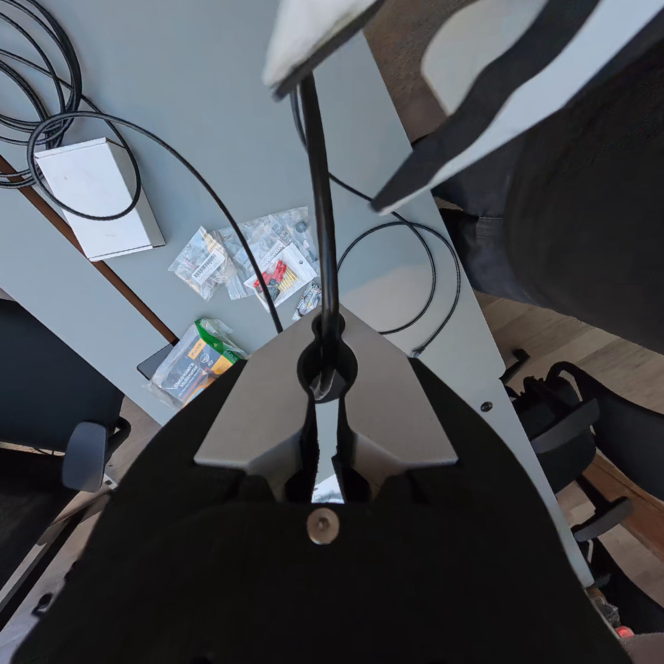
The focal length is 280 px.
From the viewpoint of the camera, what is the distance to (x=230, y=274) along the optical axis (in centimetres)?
53.5

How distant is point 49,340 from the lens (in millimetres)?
778

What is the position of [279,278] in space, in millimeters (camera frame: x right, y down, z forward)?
(-103, -106, 551)

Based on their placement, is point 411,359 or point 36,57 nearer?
point 411,359

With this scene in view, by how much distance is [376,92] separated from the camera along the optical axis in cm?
46.8

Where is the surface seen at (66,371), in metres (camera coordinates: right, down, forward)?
(-0.772, 0.114, 0.811)

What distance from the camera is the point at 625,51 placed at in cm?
8.3

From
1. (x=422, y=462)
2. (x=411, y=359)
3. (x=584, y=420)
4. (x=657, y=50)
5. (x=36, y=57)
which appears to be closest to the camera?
(x=422, y=462)

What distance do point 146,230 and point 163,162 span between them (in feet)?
0.395

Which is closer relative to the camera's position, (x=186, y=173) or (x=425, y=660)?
(x=425, y=660)

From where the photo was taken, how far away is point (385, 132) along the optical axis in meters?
0.490

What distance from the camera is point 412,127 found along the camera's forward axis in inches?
44.71

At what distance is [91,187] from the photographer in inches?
16.66

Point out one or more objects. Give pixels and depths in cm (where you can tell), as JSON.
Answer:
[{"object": "bagged multimeter", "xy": [194, 362], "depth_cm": 57.0}, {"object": "white box", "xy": [97, 197], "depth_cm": 42.8}, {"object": "table", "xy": [215, 107], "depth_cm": 44.9}, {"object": "thick black cable", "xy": [322, 215]}]

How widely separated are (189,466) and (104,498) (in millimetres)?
2168

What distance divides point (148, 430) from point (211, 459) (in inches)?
69.92

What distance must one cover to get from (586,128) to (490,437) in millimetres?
447

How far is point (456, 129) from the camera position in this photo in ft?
0.297
